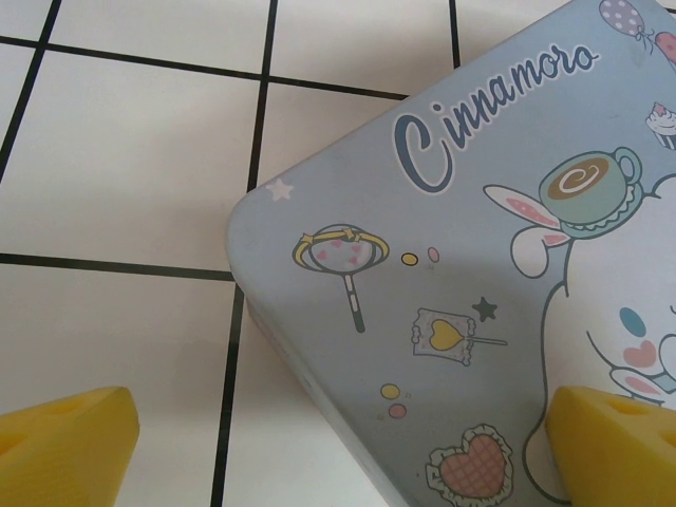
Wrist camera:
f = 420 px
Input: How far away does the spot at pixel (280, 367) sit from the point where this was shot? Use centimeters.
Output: 15.8 centimeters
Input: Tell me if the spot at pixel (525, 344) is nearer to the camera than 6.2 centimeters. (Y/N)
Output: N
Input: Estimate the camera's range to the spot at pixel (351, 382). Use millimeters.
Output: 86 millimeters
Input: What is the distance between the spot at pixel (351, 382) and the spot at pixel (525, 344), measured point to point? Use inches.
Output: 1.6 inches
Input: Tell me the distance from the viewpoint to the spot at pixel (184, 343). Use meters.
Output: 0.155 meters
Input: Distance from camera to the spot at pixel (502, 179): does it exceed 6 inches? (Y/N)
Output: N
